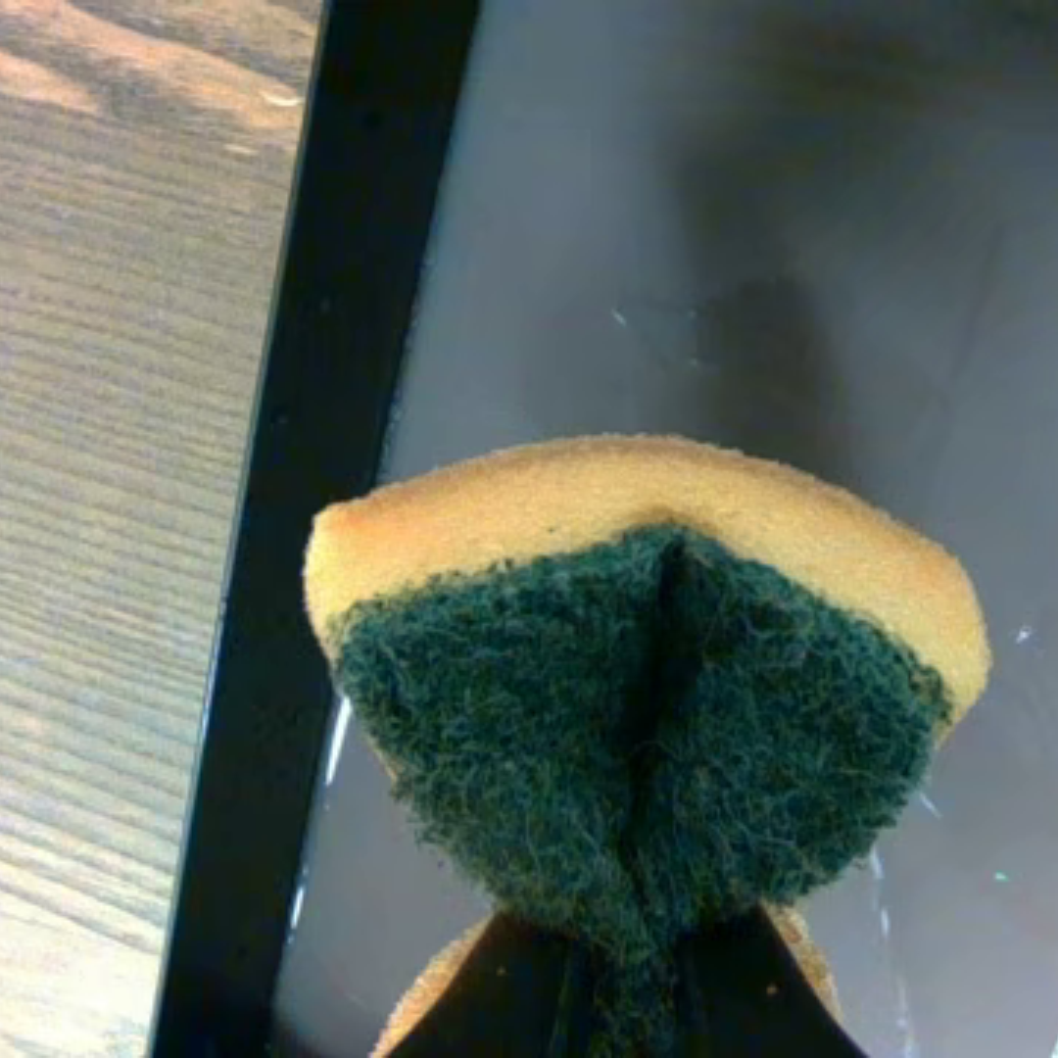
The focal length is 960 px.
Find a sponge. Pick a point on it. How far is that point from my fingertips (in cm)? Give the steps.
Where the fingertips would meet: pixel (625, 868), depth ≈ 9.5 cm
Sponge: pixel (656, 645), depth ≈ 7.7 cm
Ahead = object depth - fingertip depth = 7.7 - 9.5 = -1.8 cm
Right of the fingertips ≈ 0.3 cm
Down from the fingertips ≈ -2.4 cm
Distance = √(ahead² + right² + down²) = √((-1.8)² + 0.3² + (-2.4)²) = 3.0 cm
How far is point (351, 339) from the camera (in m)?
0.16
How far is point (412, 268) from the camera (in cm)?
17.3
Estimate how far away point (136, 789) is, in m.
0.21
